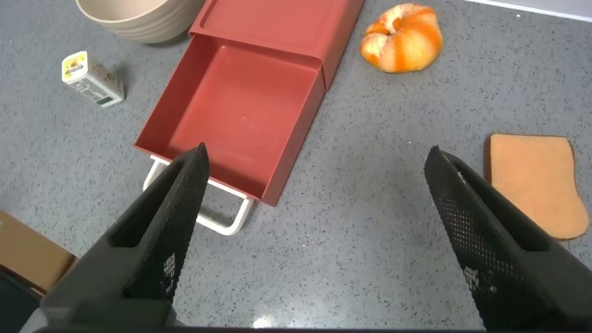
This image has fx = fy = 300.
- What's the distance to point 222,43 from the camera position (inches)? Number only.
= 18.4
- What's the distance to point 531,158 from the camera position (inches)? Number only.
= 13.0
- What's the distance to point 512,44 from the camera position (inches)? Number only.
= 15.7
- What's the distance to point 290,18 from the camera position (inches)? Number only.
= 15.1
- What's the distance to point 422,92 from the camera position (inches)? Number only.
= 15.8
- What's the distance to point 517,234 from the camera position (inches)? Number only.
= 3.3
